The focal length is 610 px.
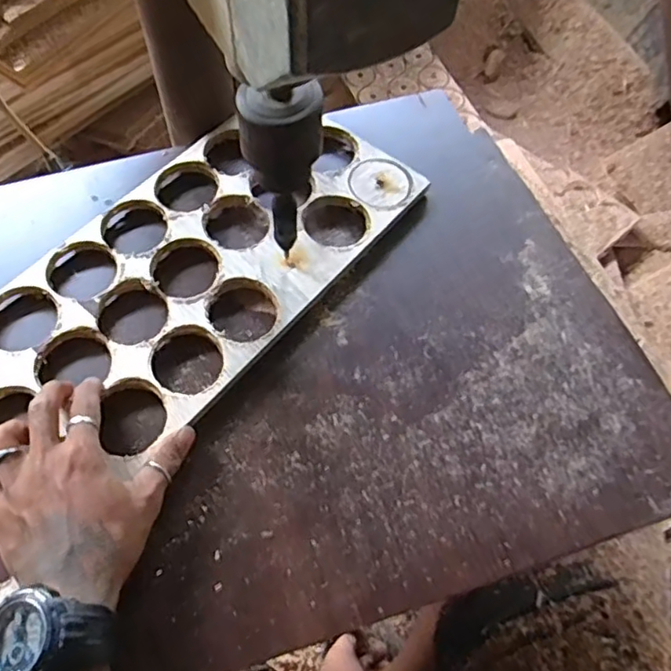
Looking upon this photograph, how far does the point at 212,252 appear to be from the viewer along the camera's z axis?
496mm

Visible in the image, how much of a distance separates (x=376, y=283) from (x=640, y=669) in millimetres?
356

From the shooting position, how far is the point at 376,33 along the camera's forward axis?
8.19 inches

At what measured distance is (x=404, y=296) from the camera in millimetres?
506

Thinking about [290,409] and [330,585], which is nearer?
[330,585]

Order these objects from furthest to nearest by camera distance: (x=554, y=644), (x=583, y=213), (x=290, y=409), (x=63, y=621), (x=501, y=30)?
(x=501, y=30) > (x=583, y=213) > (x=554, y=644) > (x=290, y=409) > (x=63, y=621)

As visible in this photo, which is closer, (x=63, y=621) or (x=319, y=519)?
(x=63, y=621)

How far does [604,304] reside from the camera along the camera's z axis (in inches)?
20.43

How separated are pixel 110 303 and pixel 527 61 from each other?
115.6 centimetres

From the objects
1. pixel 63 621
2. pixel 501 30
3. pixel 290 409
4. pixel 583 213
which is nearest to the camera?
pixel 63 621

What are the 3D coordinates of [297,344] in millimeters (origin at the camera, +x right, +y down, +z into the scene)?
(-32, 6, 474)

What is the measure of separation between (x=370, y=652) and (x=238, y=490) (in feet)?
1.548

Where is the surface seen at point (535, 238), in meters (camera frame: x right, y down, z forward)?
(0.171, -0.085, 0.546)

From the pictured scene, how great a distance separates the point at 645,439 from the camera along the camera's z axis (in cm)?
46.4

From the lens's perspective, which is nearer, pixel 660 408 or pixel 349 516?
pixel 349 516

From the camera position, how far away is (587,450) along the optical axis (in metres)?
0.456

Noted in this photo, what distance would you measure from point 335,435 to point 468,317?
0.490 ft

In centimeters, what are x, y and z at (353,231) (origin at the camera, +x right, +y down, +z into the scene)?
(1.3, -9.2, 53.1)

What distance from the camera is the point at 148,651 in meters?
0.356

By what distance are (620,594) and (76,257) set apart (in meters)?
0.532

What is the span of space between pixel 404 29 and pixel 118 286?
33.6 cm

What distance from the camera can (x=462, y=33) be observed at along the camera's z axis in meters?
1.320

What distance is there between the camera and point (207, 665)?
360 mm
